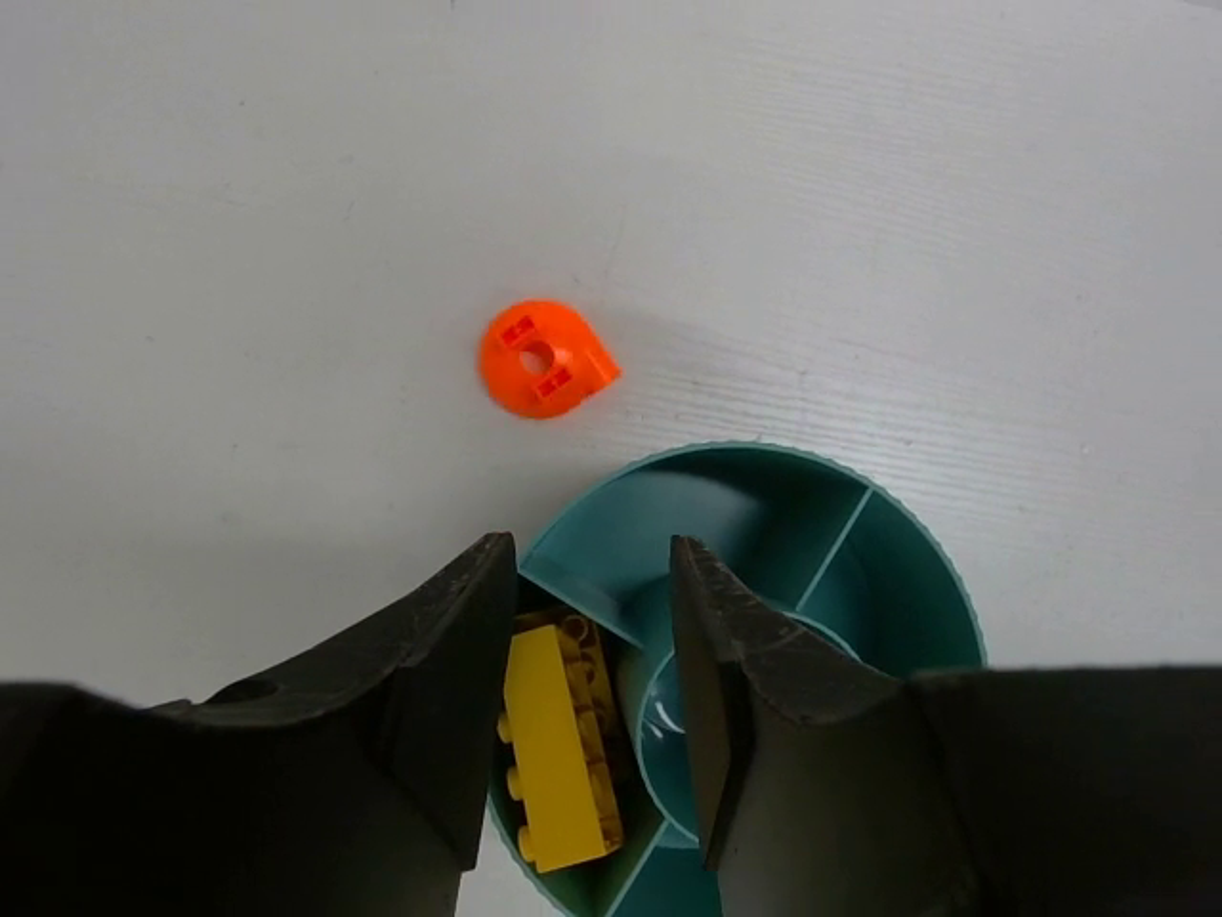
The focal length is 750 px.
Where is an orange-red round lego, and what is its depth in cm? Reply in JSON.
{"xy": [545, 362], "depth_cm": 29.4}
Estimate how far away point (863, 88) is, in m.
0.318
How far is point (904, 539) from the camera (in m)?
0.221
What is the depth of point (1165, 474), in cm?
32.1
